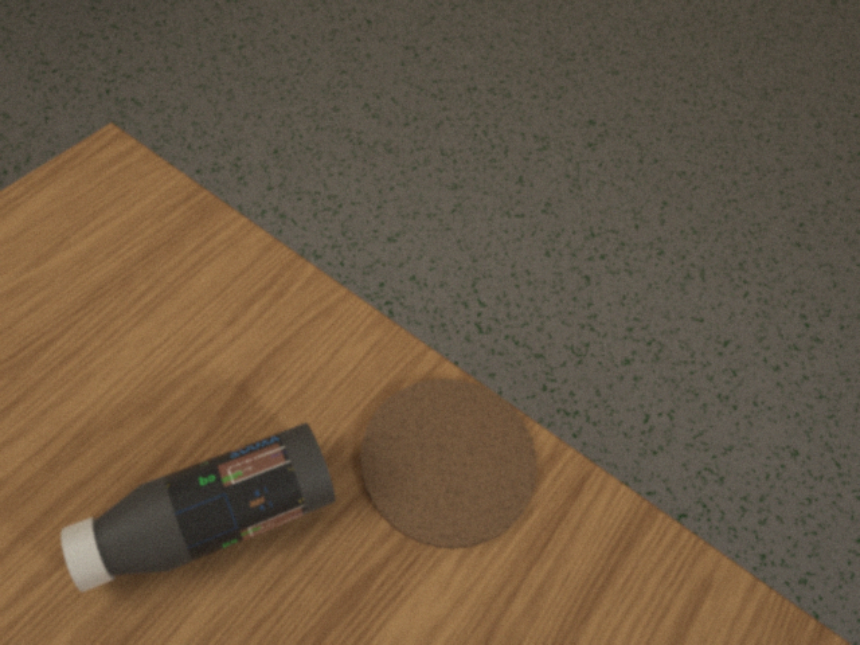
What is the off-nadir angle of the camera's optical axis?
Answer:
~33°
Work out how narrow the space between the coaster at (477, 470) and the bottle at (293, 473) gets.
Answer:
~19 mm
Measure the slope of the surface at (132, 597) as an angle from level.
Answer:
~0°
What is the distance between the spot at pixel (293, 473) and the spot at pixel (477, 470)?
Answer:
~103 mm
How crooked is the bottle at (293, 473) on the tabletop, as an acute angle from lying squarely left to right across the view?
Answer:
~26°
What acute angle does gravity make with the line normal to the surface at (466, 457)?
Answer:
~0°
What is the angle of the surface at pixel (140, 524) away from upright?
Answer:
~69°
